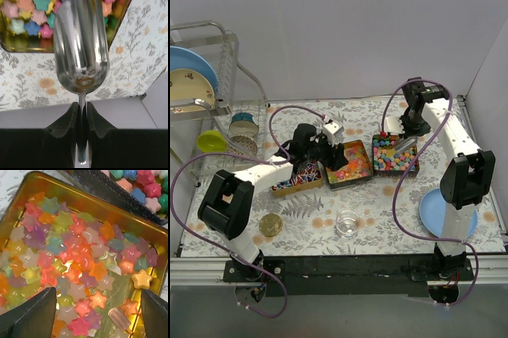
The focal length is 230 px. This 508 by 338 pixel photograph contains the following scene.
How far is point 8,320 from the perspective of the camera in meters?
0.091

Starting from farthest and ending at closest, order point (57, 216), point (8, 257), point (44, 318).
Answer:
1. point (57, 216)
2. point (8, 257)
3. point (44, 318)

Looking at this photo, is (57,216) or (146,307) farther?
(57,216)

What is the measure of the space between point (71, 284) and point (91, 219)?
0.081 m

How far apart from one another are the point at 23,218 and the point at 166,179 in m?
0.189

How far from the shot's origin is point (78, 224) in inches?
10.57

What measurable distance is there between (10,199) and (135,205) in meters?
0.149

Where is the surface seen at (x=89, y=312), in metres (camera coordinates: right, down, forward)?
(0.006, 0.063, 0.245)

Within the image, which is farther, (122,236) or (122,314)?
(122,236)

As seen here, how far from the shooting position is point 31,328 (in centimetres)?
9.6

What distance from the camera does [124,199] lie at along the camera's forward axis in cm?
25.1

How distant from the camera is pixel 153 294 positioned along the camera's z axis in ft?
0.418

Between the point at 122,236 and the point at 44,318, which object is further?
the point at 122,236

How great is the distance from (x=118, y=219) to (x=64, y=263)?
0.258 feet

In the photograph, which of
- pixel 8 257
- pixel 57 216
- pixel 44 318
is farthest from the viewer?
pixel 57 216

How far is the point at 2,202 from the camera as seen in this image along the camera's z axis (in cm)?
28.1

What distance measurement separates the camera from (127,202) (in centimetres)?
25.1

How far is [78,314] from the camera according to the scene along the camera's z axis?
0.796ft

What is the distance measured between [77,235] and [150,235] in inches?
3.32

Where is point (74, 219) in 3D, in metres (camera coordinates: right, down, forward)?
(-0.011, -0.040, 0.270)

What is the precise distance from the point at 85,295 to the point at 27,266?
0.070 metres

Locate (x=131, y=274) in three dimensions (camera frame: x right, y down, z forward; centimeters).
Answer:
(5.6, 2.4, 26.2)

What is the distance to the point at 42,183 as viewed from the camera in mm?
254
